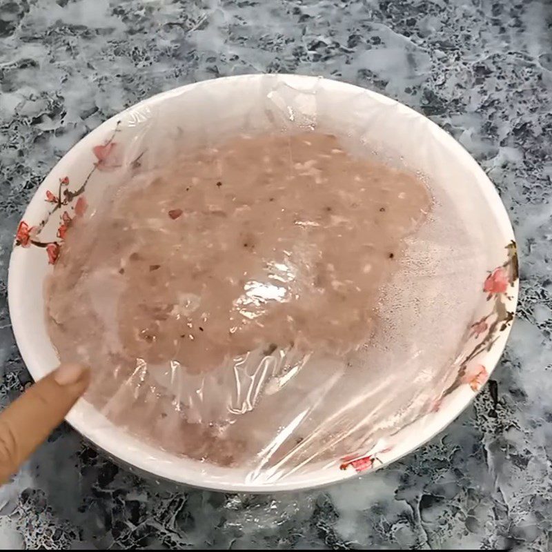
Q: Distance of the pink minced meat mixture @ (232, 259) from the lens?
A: 0.486 m
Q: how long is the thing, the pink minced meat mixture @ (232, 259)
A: 0.171 m
